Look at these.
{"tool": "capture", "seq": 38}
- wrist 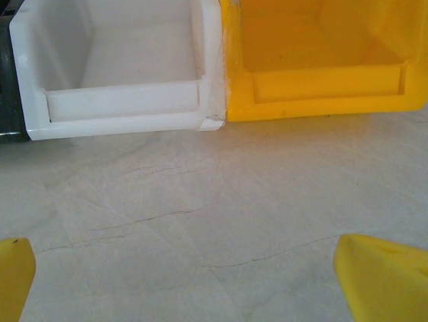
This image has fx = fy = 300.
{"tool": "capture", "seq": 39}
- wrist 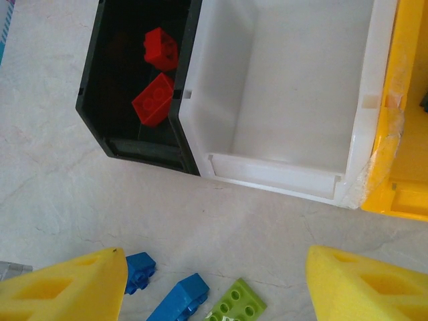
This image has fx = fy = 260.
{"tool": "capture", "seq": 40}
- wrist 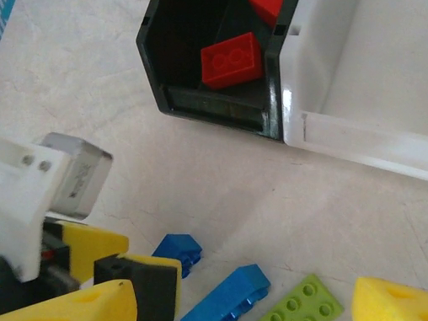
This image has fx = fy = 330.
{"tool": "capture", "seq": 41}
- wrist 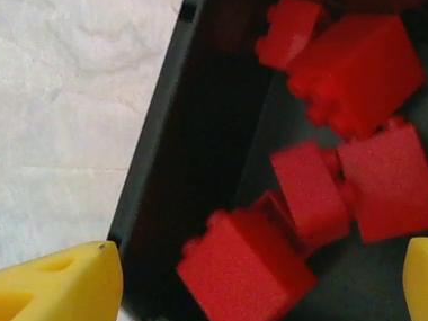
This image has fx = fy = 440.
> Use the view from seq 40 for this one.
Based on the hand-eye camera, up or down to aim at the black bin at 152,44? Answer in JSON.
{"result": "up"}
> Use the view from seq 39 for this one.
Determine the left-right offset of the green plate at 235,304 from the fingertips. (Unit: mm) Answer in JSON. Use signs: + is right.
{"right_mm": 19}
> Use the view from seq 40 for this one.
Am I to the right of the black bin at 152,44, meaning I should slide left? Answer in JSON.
{"result": true}
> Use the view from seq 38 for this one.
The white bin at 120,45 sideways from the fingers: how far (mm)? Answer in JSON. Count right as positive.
{"right_mm": -59}
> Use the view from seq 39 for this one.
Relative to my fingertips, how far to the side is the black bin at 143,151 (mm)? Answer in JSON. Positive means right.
{"right_mm": -66}
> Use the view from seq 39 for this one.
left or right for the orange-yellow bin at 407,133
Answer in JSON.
{"result": "right"}
